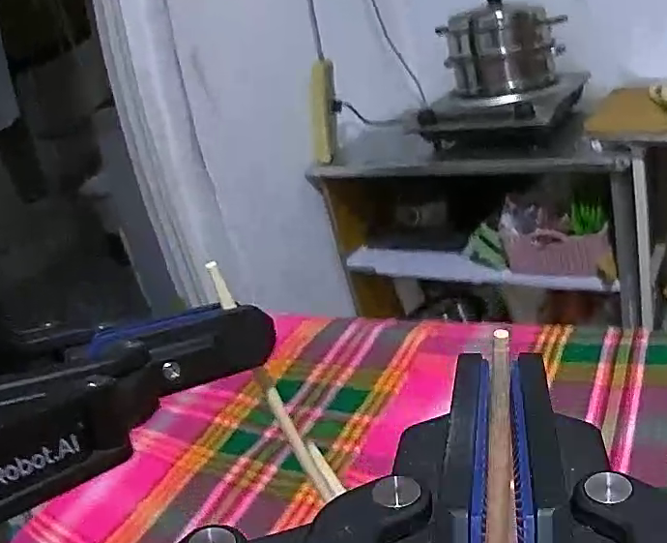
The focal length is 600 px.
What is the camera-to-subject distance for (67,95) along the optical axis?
282.3 centimetres

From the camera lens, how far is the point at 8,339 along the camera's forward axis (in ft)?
0.548

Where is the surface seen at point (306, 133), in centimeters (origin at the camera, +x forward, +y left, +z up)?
(136.0, 6.8, 31.6)

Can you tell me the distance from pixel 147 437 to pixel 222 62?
842 mm

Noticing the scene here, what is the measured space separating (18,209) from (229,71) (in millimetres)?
2274

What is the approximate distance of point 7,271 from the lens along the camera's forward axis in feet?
9.438

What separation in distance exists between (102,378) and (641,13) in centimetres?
145.2

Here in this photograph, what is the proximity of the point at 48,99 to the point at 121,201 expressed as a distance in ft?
4.257

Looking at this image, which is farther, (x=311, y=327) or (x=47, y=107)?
(x=47, y=107)

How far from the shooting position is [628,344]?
48.5 cm

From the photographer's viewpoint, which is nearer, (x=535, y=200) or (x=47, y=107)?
(x=535, y=200)

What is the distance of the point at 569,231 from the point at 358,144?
574mm

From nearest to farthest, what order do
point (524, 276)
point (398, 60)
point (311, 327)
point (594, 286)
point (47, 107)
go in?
1. point (311, 327)
2. point (594, 286)
3. point (524, 276)
4. point (398, 60)
5. point (47, 107)

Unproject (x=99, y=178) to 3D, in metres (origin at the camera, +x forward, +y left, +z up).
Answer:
(2.518, 1.074, 0.383)

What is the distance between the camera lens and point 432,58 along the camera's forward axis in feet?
5.177

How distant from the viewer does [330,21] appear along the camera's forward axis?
136.0 cm

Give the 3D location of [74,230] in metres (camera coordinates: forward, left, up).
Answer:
(3.073, 1.449, 0.189)

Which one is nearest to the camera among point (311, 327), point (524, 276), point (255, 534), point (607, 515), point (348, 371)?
point (607, 515)

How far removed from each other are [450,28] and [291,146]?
1.450ft

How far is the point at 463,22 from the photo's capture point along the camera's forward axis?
1.167 m

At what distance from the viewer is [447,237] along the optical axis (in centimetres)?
138.0

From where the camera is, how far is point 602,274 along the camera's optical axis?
3.597ft

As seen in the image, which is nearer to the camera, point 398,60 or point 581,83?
point 581,83
